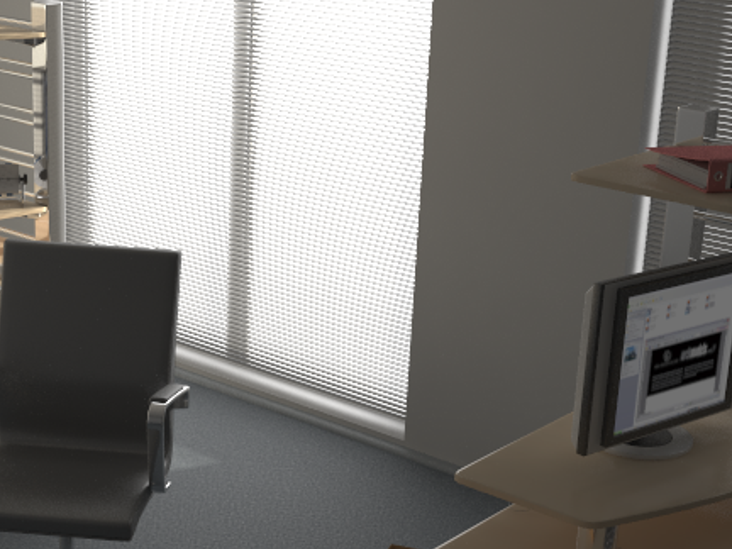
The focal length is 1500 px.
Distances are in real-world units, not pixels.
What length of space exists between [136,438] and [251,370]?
1.95m

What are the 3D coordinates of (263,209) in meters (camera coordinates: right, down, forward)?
(-0.39, -0.25, 5.74)

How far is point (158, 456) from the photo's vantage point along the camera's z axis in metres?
3.74

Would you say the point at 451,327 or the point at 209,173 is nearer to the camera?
the point at 451,327

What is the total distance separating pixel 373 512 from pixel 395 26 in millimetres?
1658

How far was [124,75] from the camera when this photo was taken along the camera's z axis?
6.04 meters

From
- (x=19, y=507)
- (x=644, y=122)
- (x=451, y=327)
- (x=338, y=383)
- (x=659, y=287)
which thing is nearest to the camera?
(x=659, y=287)

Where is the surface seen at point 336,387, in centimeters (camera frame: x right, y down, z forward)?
(-11, 43, 566)

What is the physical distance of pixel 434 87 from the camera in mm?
5042

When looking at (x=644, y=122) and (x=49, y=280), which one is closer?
(x=49, y=280)

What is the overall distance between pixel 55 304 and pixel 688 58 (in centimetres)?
201

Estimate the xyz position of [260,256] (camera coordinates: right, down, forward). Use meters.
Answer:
(-0.41, -0.07, 5.78)

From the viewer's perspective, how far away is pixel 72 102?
20.6 feet

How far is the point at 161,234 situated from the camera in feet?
20.0

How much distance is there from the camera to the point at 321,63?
5.40 meters

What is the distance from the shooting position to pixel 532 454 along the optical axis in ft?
10.6

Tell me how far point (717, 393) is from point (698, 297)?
0.27 m

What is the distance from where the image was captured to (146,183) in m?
6.27

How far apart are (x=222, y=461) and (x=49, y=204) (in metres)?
1.09

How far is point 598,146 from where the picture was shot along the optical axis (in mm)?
4701

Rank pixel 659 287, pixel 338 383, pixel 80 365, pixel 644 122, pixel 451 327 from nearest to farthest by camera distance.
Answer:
pixel 659 287
pixel 80 365
pixel 644 122
pixel 451 327
pixel 338 383

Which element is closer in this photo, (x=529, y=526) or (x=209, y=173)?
(x=529, y=526)

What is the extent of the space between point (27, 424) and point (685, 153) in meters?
1.94
